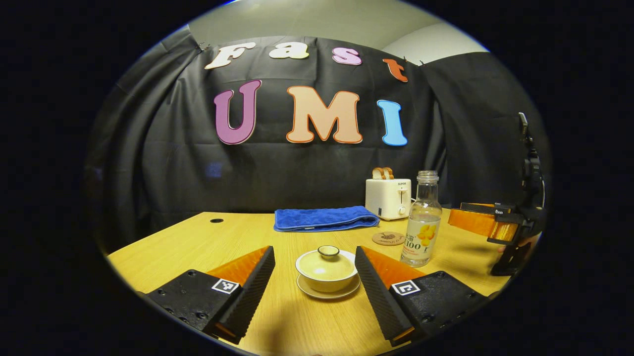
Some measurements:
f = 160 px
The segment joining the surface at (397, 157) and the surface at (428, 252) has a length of 65 centimetres.
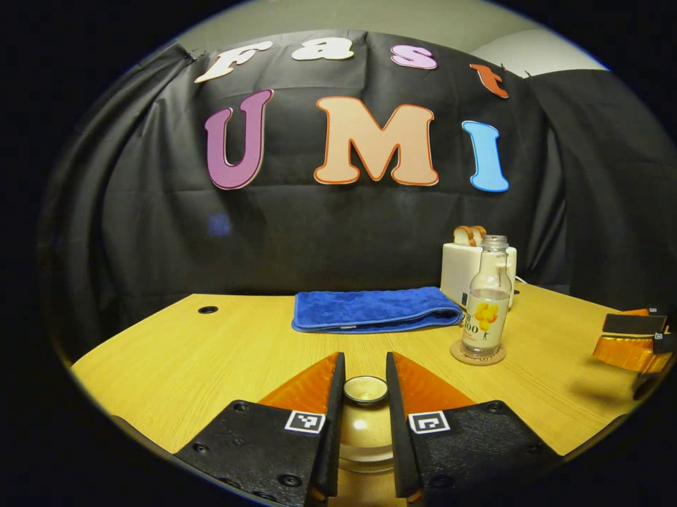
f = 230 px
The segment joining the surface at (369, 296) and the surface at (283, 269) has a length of 26 centimetres.
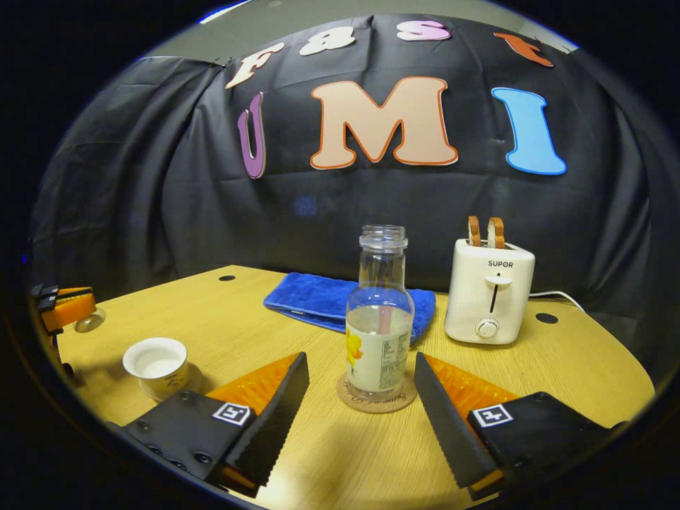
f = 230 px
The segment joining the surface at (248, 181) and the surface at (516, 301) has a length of 78 centimetres.
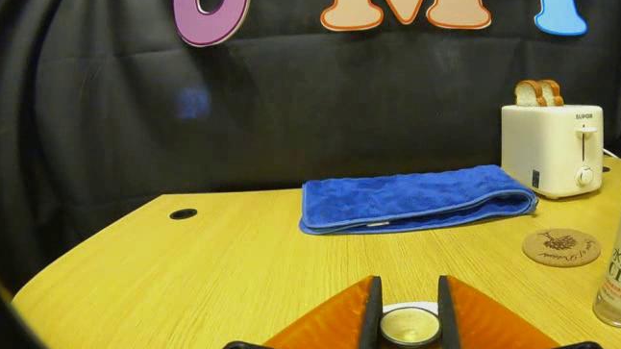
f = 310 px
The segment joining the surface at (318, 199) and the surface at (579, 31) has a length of 73 centimetres.
